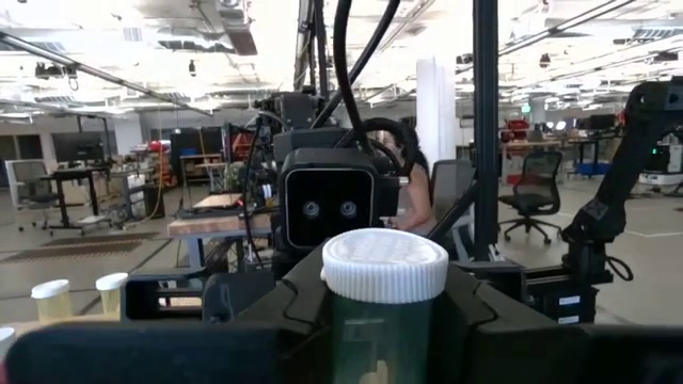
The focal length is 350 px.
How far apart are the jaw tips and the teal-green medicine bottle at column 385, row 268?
0.040 meters
